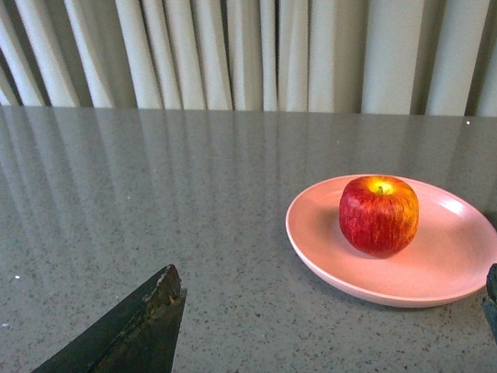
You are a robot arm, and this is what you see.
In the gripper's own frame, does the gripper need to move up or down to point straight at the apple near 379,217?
down
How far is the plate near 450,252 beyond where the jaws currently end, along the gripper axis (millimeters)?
189
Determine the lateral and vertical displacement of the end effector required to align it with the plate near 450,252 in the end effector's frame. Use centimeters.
right: 13.8 and down: 14.9
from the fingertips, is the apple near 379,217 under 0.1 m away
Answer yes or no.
No
